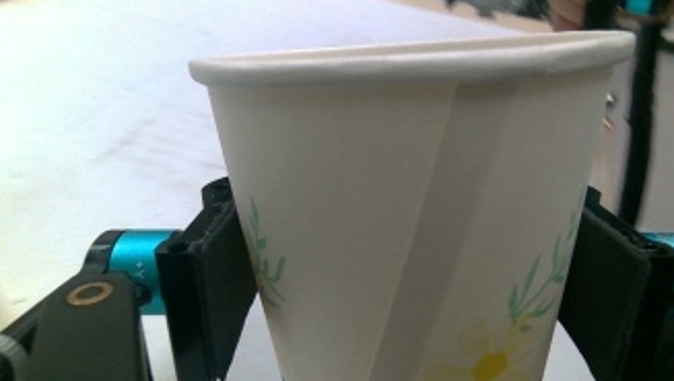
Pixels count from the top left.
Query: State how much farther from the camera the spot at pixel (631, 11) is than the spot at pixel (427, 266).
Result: In this image, the spot at pixel (631, 11) is behind the spot at pixel (427, 266) by roughly 11.5 cm.
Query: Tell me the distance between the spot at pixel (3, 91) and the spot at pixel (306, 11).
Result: Straight-line distance, the spot at pixel (3, 91) to the spot at pixel (306, 11): 27.5 cm.
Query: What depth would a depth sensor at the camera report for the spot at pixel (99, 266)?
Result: The distance from the camera to the spot at pixel (99, 266) is 8.0 cm.
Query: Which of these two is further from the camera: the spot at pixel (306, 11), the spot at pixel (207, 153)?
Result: Looking at the spot at pixel (306, 11) and the spot at pixel (207, 153), the one further back is the spot at pixel (306, 11).
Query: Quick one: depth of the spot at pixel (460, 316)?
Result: The z-distance from the camera to the spot at pixel (460, 316) is 6.7 cm.
